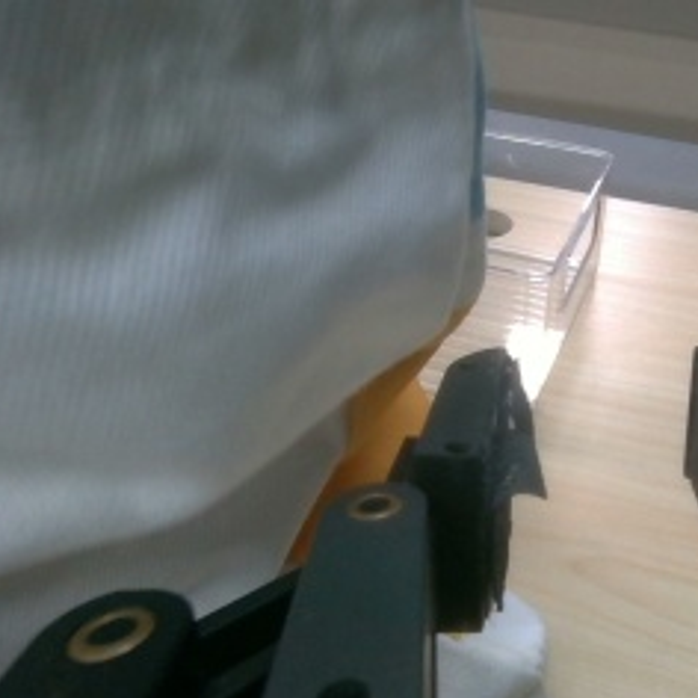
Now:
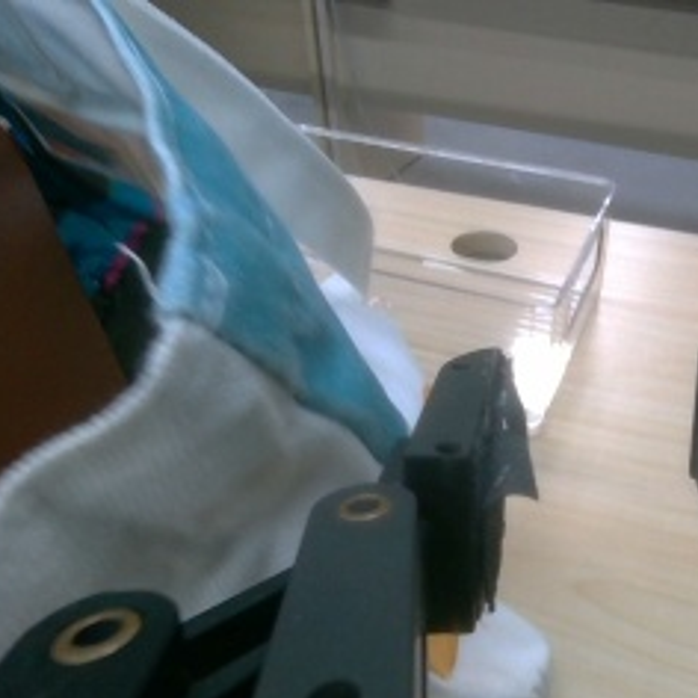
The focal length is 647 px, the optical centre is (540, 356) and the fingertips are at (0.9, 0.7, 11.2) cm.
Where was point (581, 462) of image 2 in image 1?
[577, 439]
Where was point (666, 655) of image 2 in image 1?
[665, 633]
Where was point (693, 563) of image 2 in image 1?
[691, 540]
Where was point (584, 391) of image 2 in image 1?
[580, 368]
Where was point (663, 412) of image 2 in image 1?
[660, 388]
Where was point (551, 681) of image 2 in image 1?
[550, 660]
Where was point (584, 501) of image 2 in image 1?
[580, 478]
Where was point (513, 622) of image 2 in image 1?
[512, 603]
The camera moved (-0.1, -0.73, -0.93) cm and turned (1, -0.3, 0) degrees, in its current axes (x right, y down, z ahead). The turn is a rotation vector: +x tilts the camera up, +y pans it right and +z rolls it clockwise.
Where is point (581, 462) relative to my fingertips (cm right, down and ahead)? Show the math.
Match in image 1: (577, 439)
Lens distortion: small, but the parallax is too slight for a reliable depth
Depth: about 32.0 cm
Right of the camera = (x - centre x) * depth / focal length = (581 - 540) * 32.0 / 647 = 2.0 cm
Down from the camera = (y - centre y) * depth / focal length = (462 - 356) * 32.0 / 647 = 5.2 cm
From the fingertips = (right, down, depth) - fingertips = (2.0, 5.2, 32.0) - (0.9, 0.7, 11.2) = (1.1, 4.5, 20.8) cm
Between the fingers? no
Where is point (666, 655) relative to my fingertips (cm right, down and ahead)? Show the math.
Match in image 1: (665, 633)
Lens distortion: small
Without the rotation = (665, 633) rotated by (-1, 0.3, 0) degrees = (669, 647)
Parallax in y = 647 - 655 = -8 px, too small to triangulate
Depth: about 24.5 cm
Right of the camera = (x - centre x) * depth / focal length = (666 - 540) * 24.5 / 647 = 4.8 cm
Down from the camera = (y - centre y) * depth / focal length = (655 - 356) * 24.5 / 647 = 11.3 cm
From the fingertips = (right, down, depth) - fingertips = (4.8, 11.3, 24.5) - (0.9, 0.7, 11.2) = (3.9, 10.6, 13.3) cm
Between the fingers? no
